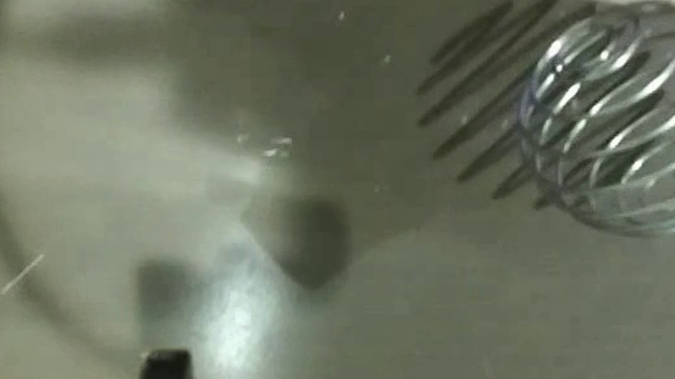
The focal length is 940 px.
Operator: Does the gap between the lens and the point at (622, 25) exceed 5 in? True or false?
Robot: True
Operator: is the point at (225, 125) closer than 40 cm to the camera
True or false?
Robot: True
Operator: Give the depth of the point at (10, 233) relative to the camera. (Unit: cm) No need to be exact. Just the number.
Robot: 26
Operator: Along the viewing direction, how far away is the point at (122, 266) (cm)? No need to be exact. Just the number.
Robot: 26
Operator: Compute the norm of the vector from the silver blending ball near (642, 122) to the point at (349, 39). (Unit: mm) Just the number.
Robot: 79
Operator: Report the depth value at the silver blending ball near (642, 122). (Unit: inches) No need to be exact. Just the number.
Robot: 10
